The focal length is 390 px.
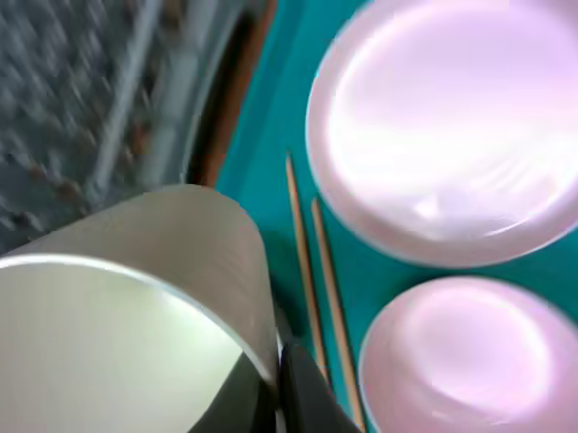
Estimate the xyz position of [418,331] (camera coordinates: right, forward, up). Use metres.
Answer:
(0.085, 0.260, -0.076)

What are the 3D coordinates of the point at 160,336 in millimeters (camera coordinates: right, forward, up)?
(-44, 133, -41)

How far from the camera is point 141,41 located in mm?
238

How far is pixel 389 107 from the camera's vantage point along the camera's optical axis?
0.27 metres

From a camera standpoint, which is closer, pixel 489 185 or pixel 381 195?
pixel 489 185

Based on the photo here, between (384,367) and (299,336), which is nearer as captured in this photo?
(384,367)

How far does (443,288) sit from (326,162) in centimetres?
11.4

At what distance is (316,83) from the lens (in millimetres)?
278

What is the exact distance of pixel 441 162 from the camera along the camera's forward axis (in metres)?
0.26

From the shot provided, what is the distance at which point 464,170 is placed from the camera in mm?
256

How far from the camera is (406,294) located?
0.25 m

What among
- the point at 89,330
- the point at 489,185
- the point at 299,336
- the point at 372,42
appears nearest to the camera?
the point at 89,330

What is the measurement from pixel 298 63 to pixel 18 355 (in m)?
0.27

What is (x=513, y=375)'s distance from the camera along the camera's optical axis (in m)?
0.24

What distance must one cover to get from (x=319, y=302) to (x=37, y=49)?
0.39 metres

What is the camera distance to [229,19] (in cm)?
29.0

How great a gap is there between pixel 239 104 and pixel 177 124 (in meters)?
0.06

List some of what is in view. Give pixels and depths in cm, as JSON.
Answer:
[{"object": "white plate", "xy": [471, 122], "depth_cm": 25.5}, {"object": "chopsticks", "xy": [308, 277], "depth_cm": 30.1}, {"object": "grey metal bowl", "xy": [98, 325], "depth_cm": 12.1}, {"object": "pink dish", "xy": [471, 362], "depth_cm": 25.0}]
